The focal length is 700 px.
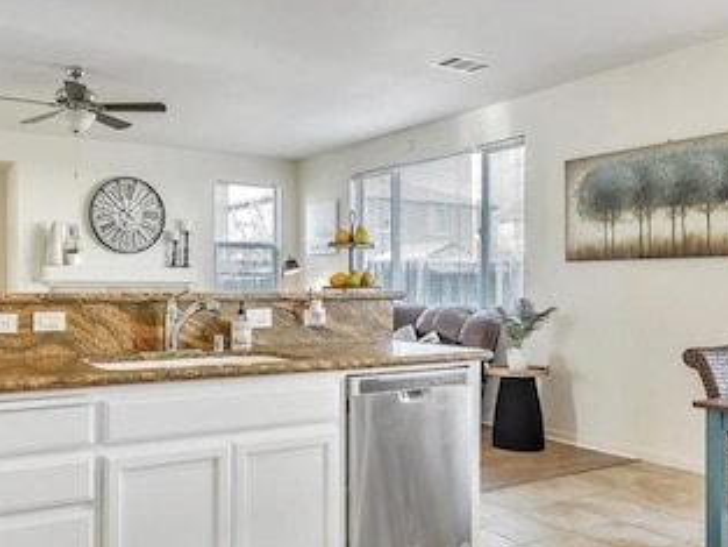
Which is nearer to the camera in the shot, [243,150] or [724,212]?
[724,212]

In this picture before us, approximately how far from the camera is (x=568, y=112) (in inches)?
215

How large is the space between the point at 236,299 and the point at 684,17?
9.99ft

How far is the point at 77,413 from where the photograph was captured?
1.93 m

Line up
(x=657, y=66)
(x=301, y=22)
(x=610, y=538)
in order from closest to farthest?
(x=610, y=538) < (x=301, y=22) < (x=657, y=66)

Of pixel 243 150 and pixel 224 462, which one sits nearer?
pixel 224 462

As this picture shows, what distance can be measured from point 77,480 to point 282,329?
50.0 inches

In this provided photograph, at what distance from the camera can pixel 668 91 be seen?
4854 millimetres

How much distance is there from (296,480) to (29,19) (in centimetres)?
305

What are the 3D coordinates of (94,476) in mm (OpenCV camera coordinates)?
(-792, 592, 1962)

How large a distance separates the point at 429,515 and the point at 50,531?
1.46 metres

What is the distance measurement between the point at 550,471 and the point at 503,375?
2.68 feet

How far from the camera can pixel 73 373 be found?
1989 millimetres

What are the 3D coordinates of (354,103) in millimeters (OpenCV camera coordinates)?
(-109, -1429, 6002)

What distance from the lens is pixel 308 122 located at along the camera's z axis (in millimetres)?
6657

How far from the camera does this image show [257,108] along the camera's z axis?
606 cm

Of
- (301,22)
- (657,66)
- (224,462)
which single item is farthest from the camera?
(657,66)

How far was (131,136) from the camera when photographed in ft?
23.2

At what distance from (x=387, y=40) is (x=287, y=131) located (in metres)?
2.78

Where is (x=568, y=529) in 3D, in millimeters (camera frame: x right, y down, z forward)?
(968, 1243, 3542)

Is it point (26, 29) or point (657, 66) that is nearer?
point (26, 29)

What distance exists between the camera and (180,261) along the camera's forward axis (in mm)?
7759

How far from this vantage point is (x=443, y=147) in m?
6.62
